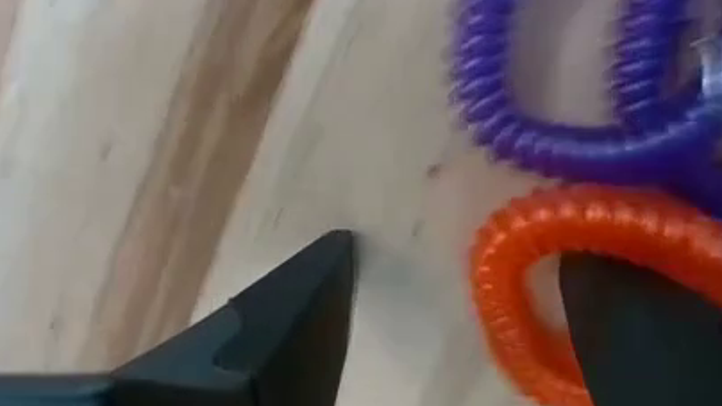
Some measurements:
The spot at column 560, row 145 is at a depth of 8 cm.
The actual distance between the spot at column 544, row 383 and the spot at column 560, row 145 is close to 4 cm.
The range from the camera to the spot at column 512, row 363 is 10 cm.
